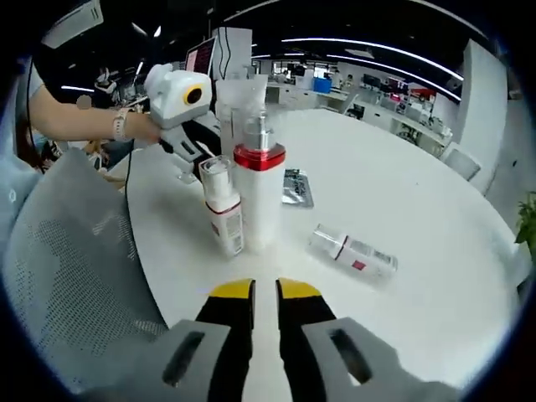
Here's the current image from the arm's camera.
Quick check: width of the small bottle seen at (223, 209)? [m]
0.03 m
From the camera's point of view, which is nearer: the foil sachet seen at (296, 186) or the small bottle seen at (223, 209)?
the small bottle
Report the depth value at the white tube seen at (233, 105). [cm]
14 cm
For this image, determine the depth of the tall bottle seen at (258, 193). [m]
0.15 m
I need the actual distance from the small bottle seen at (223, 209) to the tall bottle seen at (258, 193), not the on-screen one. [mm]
34 mm
